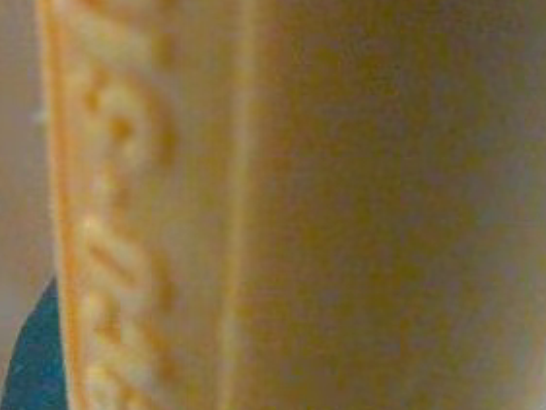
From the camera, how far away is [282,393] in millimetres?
63

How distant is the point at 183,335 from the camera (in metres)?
0.063

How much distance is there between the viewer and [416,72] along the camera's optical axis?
0.051 m

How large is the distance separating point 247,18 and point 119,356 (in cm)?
3.2

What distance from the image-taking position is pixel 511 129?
0.175 feet

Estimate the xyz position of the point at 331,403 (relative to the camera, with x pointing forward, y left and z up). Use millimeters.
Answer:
(63, -4, -15)

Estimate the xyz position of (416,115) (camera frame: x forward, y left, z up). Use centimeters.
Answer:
(5.2, -0.9, 0.6)

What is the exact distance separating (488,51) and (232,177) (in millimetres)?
19

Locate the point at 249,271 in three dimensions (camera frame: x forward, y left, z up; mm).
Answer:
(59, 2, -5)

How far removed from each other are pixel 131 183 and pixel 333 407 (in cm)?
2.3

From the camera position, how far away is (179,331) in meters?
0.063

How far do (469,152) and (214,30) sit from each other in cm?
1.8

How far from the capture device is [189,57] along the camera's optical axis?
0.053 m

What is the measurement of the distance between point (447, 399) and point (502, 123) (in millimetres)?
22

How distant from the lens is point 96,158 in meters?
0.060

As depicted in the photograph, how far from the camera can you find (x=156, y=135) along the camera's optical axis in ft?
0.186

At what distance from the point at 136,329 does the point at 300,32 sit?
0.095 ft

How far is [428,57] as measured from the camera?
0.050m
